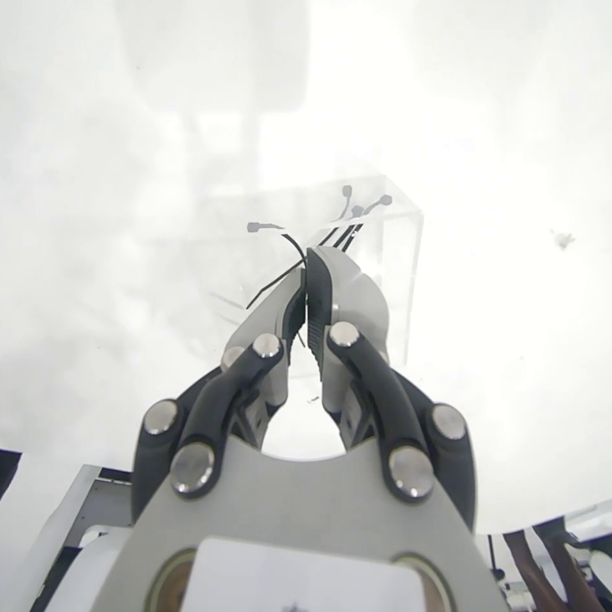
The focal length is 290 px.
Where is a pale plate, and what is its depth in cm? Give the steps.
Position in the image: (293, 591)
Edges: (188, 582), (423, 582)
Apparent span = 423 − 188 = 235 px
Real span ≈ 3.5 cm
Depth = focal length × real span / apparent span = 290 × 3.5 / 235 = 4.3 cm
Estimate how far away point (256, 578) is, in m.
0.043
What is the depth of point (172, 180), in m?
0.135
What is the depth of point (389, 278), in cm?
17.4
